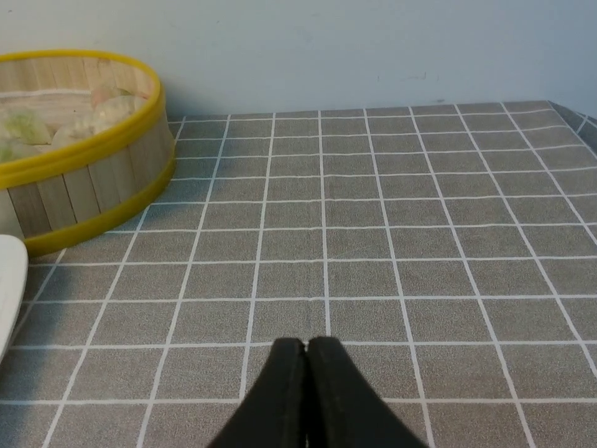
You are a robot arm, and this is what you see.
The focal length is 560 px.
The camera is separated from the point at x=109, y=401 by 12 inches.
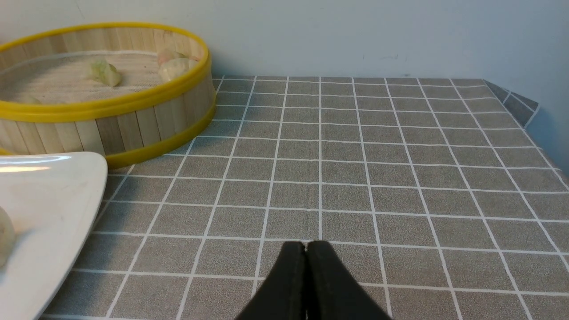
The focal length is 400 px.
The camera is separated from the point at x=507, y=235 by 13 inches.
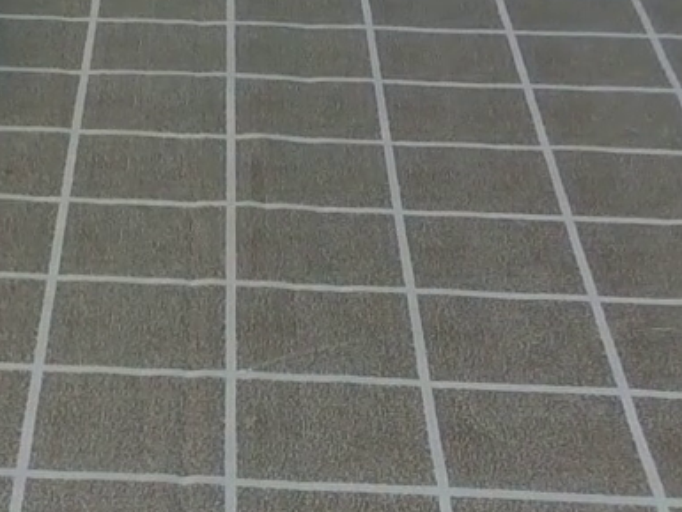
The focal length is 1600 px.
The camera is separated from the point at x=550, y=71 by 21 inches.
